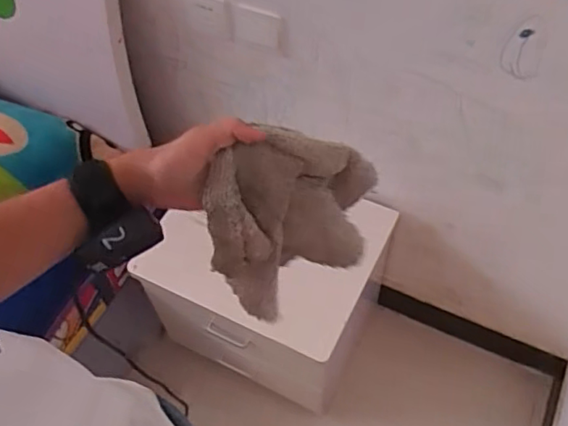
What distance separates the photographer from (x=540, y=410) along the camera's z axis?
4.508ft

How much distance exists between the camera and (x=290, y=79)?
1109mm

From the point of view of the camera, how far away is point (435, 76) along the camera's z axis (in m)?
0.950

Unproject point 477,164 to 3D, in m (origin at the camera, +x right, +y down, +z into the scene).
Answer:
(0.365, -0.091, 1.071)

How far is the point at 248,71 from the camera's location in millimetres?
1144

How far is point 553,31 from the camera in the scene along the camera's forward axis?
2.624 feet

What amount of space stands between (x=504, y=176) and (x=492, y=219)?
127 millimetres

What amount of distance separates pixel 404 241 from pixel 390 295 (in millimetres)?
255

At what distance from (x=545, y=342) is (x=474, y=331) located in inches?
6.98

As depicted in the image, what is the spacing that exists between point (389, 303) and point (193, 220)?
64.8 centimetres

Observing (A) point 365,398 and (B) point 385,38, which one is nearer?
(B) point 385,38

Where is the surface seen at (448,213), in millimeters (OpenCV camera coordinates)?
(350, 1, 1212)

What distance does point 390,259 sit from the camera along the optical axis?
144.6 cm

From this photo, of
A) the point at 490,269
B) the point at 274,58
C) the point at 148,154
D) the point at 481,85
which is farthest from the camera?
the point at 490,269

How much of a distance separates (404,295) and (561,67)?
82.7 centimetres

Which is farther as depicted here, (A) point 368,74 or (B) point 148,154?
(A) point 368,74

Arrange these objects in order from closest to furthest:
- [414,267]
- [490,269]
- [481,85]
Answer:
[481,85], [490,269], [414,267]

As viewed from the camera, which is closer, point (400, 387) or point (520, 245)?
point (520, 245)

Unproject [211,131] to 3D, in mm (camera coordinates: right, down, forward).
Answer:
(-61, -69, 483)

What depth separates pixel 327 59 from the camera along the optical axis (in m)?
1.023

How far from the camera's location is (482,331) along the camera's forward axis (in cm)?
148.8

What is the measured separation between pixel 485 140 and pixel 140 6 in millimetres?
737

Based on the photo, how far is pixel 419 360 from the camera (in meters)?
1.561
